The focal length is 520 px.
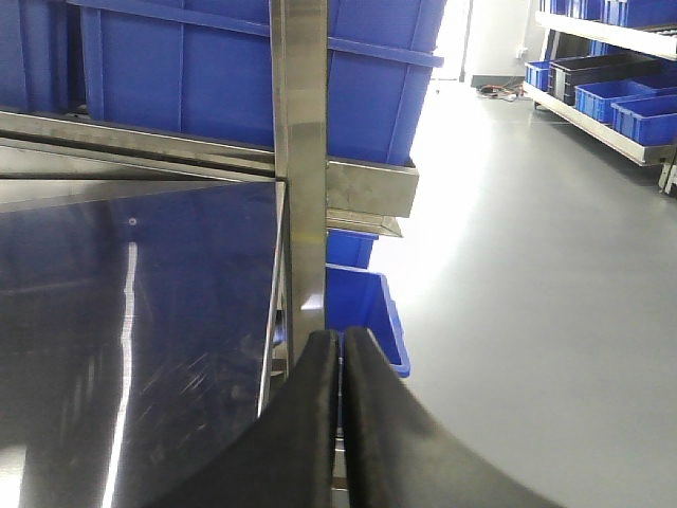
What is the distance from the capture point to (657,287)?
1.964 meters

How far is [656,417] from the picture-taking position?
1379mm

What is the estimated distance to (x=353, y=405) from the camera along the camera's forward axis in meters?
0.093

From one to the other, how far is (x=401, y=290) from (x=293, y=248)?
1.251 metres

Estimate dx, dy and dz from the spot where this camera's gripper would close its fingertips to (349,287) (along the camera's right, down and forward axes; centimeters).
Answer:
(2.7, 9.3, 115.6)

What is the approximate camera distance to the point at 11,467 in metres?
0.272

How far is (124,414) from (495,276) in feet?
6.060

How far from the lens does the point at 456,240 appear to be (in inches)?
89.56

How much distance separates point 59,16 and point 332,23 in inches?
13.84

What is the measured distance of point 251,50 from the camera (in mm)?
681

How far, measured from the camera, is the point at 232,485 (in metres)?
0.062

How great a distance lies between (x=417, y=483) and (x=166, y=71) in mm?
720

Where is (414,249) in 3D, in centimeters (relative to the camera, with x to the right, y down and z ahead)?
(31.7, 5.1, 219.5)

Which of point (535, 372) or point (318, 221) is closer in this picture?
point (318, 221)

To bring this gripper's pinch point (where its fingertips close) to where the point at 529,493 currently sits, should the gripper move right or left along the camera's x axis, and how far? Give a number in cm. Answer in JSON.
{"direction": "right", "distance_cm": 2.1}

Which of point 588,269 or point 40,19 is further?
point 588,269

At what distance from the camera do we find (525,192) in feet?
9.216

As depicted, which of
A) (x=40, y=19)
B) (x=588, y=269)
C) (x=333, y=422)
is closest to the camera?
(x=333, y=422)

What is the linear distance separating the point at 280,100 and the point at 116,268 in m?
0.277

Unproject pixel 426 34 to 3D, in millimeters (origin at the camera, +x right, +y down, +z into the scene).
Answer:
(115, -266, 689)

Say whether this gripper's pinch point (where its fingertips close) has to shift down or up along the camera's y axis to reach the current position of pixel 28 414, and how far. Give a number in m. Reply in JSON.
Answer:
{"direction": "down", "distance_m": 0.073}

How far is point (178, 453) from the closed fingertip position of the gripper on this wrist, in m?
0.207

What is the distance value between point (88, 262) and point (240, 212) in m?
0.166

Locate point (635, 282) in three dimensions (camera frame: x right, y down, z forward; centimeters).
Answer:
(111.9, 17.0, 199.5)

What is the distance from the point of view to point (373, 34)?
68.3 centimetres

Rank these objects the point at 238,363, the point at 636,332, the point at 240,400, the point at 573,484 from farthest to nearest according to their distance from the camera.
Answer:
the point at 636,332
the point at 573,484
the point at 238,363
the point at 240,400

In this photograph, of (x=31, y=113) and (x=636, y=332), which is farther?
(x=636, y=332)
